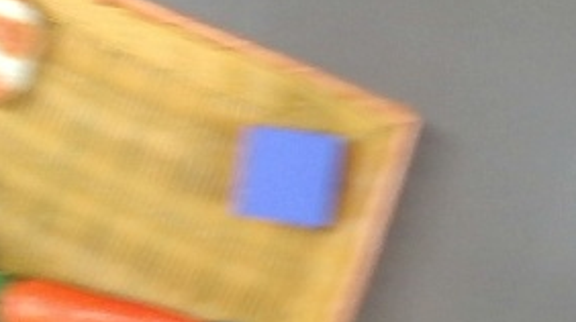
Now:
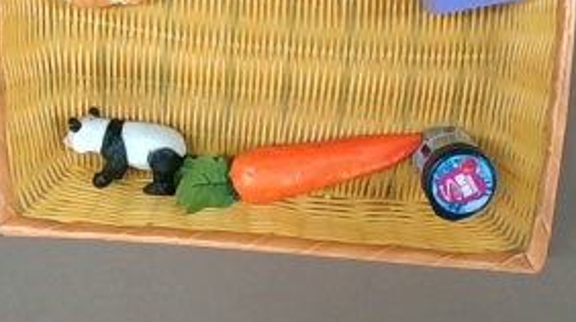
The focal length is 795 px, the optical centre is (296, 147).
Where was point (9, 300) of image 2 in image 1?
out of view
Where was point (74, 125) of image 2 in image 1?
out of view
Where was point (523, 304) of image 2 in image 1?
out of view
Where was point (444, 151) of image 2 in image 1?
out of view
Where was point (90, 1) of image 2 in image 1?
out of view
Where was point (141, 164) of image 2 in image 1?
out of view
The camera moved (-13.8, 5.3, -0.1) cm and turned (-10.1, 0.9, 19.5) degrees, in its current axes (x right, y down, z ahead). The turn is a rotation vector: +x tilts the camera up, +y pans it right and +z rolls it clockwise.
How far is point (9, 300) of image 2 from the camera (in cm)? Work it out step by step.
Match in image 1: out of view, so can't triangulate
Estimated depth: about 63.7 cm
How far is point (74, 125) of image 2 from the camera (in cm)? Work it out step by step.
Match in image 1: out of view, so can't triangulate
Estimated depth: about 58.5 cm
